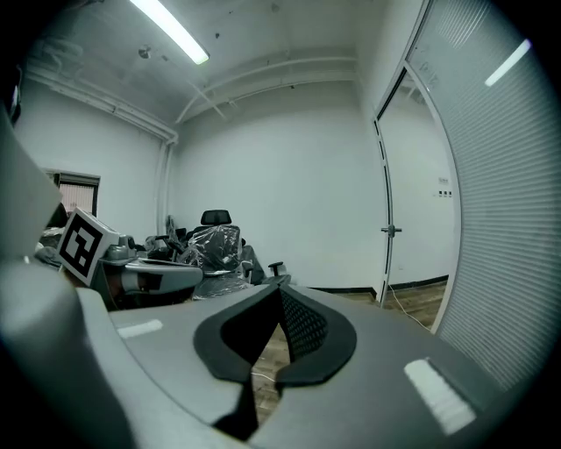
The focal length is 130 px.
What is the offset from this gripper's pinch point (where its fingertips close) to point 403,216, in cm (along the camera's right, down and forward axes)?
(116.3, -11.0, 88.0)

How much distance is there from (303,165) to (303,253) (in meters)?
1.131

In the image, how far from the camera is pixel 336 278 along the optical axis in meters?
1.546

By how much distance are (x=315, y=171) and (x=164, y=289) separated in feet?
5.635

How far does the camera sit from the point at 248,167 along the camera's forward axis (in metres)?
1.791

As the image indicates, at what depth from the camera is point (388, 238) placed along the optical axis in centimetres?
123.9

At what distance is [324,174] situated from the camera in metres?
1.542

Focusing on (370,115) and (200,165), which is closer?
(370,115)

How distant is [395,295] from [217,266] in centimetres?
212.3

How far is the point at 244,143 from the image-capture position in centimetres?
180.1

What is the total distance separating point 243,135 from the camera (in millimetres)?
1808

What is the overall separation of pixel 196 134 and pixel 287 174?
2.076 meters

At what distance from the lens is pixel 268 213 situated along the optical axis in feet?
5.688

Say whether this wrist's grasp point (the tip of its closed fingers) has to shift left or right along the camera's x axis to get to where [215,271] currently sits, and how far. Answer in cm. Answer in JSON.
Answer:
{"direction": "left", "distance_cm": 66.8}

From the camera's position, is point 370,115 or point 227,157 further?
point 227,157

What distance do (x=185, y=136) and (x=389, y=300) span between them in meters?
4.382

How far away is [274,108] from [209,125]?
1.255 m

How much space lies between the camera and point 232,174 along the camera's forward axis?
1854mm

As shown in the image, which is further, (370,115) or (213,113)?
(213,113)

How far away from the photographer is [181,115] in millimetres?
1566

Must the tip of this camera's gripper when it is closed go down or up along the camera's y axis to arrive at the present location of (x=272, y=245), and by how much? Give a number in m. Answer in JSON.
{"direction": "down", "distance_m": 0.250}

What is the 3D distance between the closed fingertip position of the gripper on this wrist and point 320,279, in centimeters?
172.0

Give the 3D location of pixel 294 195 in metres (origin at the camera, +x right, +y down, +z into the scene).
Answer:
(0.164, -0.332, 1.646)

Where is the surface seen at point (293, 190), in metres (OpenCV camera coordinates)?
(0.154, -0.400, 1.648)

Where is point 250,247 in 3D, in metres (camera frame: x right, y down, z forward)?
(-0.417, 0.346, 1.749)
